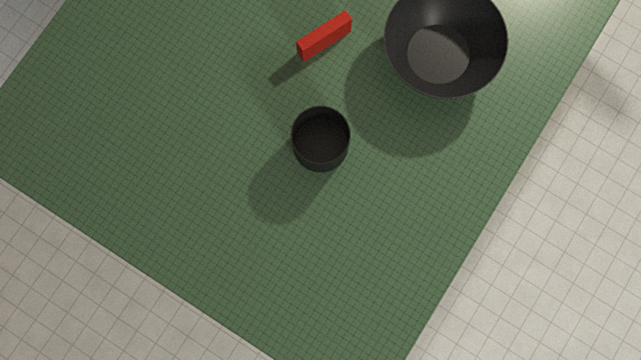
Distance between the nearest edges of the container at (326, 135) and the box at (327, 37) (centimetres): 8.7 centimetres
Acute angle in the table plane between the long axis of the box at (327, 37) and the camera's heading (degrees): 56°
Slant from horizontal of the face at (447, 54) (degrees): 0°
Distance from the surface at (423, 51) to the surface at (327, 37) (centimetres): 14.4 centimetres
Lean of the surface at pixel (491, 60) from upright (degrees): 33°
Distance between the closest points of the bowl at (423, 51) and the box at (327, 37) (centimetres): 5.1 centimetres
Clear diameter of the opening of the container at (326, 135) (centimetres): 7.7 centimetres
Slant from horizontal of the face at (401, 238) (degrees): 0°
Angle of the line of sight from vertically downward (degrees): 10°
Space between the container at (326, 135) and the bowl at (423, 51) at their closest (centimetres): 9.3 centimetres
